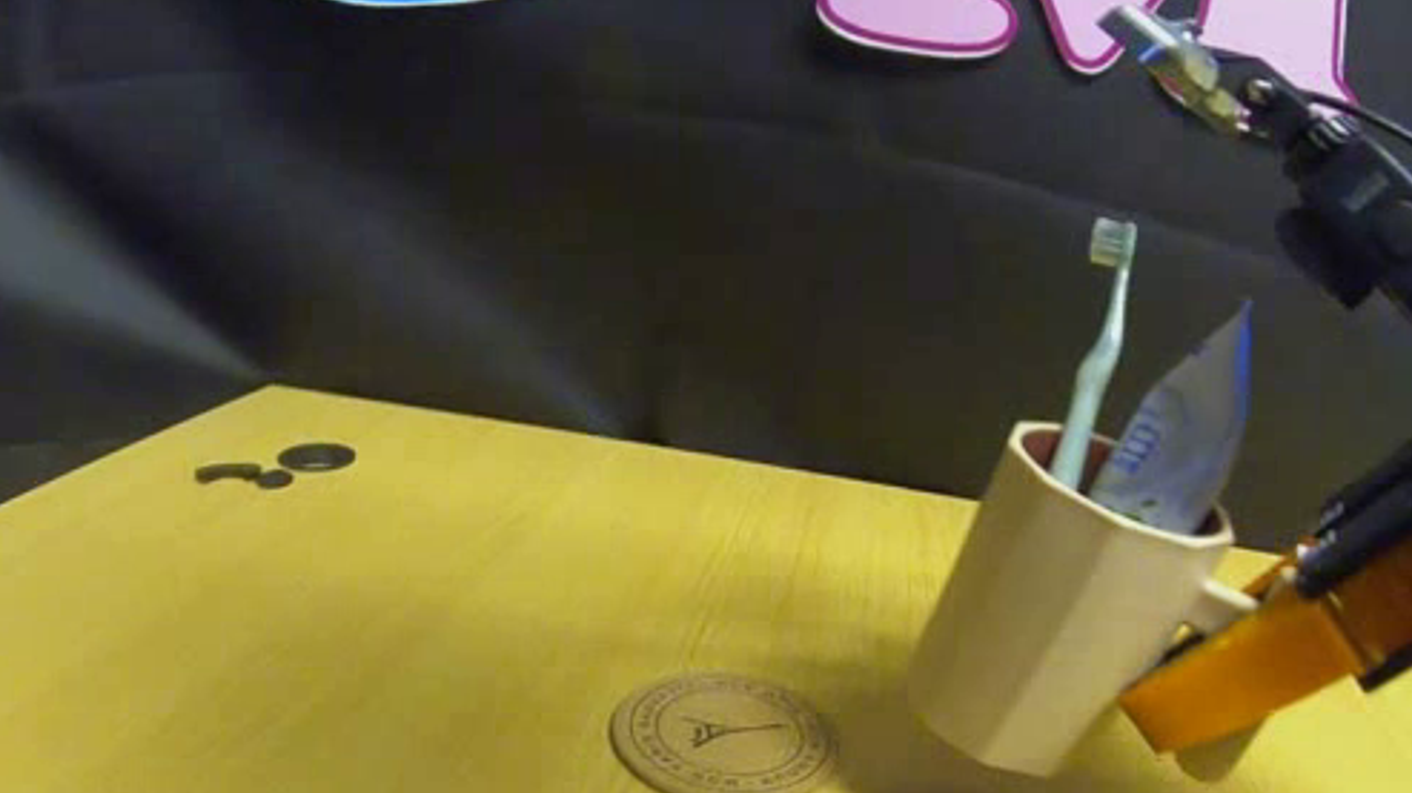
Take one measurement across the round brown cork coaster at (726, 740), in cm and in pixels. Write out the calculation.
Real size ≈ 9.2 cm
Edges: (611, 741), (834, 741)
Size in the image = 834 - 611 = 223 px
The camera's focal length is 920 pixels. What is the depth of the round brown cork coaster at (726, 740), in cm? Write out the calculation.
Distance = focal length * real size / size in the image = 920 * 9.2 / 223 = 38.0 cm
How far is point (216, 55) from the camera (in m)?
0.50
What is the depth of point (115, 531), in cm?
44.3
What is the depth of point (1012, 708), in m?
0.28
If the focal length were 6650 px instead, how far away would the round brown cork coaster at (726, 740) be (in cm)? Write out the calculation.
Distance = focal length * real size / size in the image = 6650 * 9.2 / 223 = 274.3 cm
